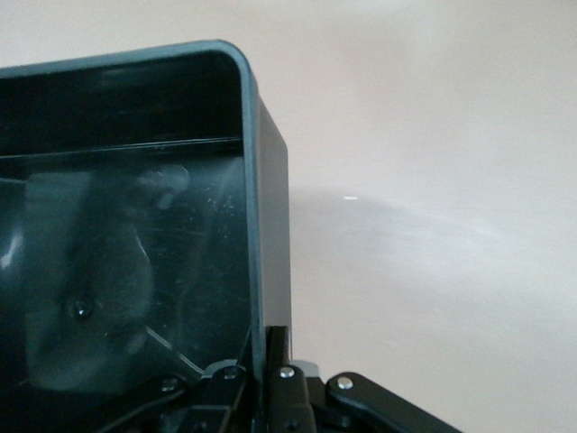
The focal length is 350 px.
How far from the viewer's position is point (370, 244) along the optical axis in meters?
0.344

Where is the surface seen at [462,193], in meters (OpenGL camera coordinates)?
(0.170, 0.024, -0.342)

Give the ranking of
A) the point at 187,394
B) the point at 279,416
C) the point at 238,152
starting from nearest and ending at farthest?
the point at 279,416 → the point at 187,394 → the point at 238,152

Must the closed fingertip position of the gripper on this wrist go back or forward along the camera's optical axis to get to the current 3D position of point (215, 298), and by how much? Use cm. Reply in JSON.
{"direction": "forward", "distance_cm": 7.3}

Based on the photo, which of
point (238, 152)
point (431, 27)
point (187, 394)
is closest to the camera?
point (187, 394)

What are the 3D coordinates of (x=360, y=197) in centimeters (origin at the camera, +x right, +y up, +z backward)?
(6.8, 2.0, -34.3)

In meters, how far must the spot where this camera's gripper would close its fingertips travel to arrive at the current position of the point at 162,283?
0.113

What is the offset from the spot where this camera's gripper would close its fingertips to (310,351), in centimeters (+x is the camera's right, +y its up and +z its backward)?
(3.0, -7.3, -18.2)

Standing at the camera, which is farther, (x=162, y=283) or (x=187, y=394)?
(x=162, y=283)

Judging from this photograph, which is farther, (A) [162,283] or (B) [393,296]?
(B) [393,296]

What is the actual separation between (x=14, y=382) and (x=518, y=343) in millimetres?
444

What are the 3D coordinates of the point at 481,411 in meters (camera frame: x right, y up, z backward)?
(0.192, -0.195, -0.347)

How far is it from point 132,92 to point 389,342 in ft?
1.031

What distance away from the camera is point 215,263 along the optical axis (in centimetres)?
23.7

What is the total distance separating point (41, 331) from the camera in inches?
10.24

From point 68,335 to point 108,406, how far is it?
0.196 metres

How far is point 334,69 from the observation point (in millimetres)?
339

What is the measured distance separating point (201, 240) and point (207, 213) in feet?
0.063

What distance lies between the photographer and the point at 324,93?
13.36 inches

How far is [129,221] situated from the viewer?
9.67 inches

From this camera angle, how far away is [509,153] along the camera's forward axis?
34.1cm

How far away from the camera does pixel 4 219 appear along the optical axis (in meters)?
0.255

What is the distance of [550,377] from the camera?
0.346 m

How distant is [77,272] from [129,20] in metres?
0.250

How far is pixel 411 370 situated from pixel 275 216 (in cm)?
27.5

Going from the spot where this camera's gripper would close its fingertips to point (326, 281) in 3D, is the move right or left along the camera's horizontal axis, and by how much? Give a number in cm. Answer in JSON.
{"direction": "right", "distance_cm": 4.6}

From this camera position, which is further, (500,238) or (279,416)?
(500,238)
